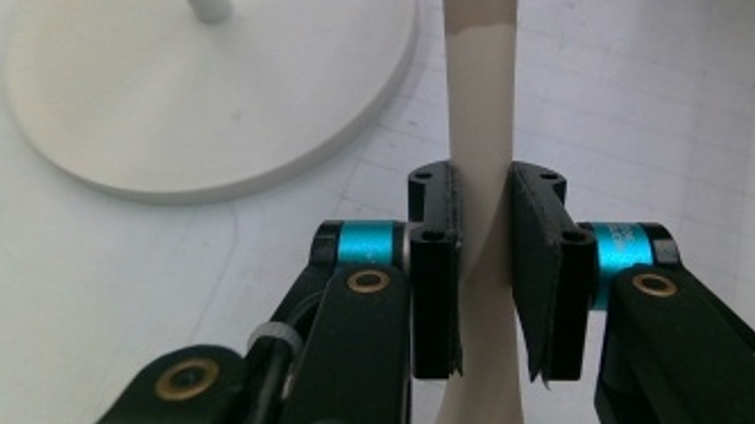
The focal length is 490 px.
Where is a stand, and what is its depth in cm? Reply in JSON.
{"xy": [214, 80], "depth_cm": 23.6}
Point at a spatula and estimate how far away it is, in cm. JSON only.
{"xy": [477, 57], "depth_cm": 8.7}
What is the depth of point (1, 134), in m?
0.240
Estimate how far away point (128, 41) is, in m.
0.247
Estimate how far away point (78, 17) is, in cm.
25.5
